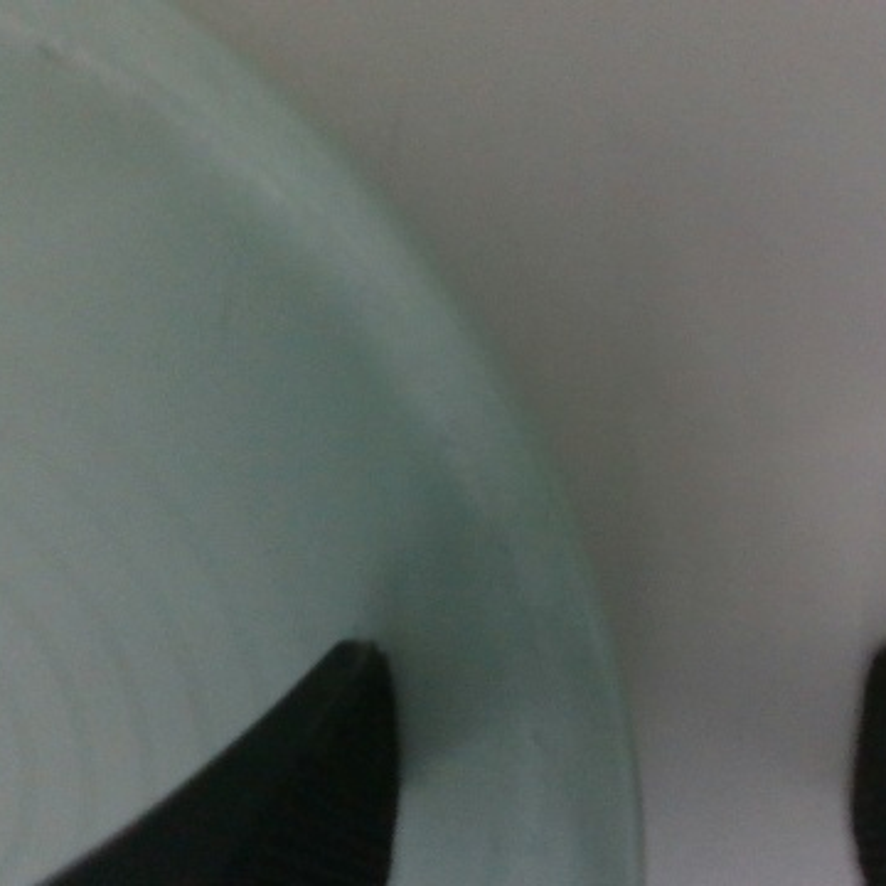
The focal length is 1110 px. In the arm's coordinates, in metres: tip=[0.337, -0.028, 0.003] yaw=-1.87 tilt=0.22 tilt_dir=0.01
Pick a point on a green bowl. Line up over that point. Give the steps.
Green bowl: pixel (99, 493)
Going straight down, the gripper lands at: (616, 742)
Error right in the image ≈ -0.053 m
Error up in the image ≈ 0.027 m
Image right, in the arm's axes = (cos(yaw), sin(yaw)) = (cos(-1.87), sin(-1.87)) = (-0.295, -0.956)
Image up, in the arm's axes = (-sin(yaw), cos(yaw)) = (0.956, -0.295)
Move = error right × image right + error up × image up = -0.053 × (-0.295, -0.956) + 0.027 × (0.956, -0.295) = (0.041, 0.043) m
New position = tip + move = (0.337, -0.028) + (0.041, 0.043) = (0.378, 0.015) m
Distance to move = √(0.041² + 0.043²) = 0.059 m
Lined up before the move (within 0.02 m)? 0.059 ≥ 0.02, so no
